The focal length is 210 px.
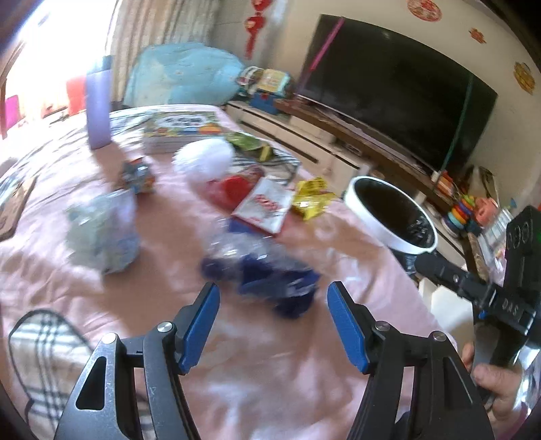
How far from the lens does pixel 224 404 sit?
0.120 m

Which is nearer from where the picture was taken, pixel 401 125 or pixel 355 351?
pixel 355 351

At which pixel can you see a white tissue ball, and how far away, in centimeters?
(205,159), 27.5 centimeters

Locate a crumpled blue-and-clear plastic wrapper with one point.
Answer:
(267,271)

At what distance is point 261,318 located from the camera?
0.186 m

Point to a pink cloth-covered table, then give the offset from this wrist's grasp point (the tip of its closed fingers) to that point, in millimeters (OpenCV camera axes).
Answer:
(271, 355), offset (-2, 74, 31)

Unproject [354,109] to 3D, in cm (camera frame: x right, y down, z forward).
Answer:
(51.6, -78.8, 110.6)

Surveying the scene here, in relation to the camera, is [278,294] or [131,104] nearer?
[278,294]

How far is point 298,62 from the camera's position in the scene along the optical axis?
4.085 ft

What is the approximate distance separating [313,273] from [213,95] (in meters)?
1.697

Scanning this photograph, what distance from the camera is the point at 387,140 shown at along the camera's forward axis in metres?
1.057

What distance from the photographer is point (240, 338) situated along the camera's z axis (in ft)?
0.547

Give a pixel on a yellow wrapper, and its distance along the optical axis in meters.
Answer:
[311,198], 0.276 meters

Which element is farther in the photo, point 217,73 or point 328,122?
point 217,73

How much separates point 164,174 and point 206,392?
308 mm

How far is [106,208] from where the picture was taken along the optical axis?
141mm

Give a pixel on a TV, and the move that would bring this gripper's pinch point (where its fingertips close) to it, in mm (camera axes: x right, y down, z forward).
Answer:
[396, 88], offset (721, -882, 726)

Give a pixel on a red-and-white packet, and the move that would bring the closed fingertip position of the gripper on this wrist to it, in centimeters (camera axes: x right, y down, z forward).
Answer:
(264, 206), offset (-1.1, -6.5, 11.5)

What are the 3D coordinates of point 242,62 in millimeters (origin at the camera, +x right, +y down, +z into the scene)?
(-284, -1563, 1443)

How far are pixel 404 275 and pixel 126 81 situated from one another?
2.557 m

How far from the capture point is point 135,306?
6.12 inches

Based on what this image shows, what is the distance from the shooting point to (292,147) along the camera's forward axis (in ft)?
4.162

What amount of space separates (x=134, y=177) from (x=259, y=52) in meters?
1.854
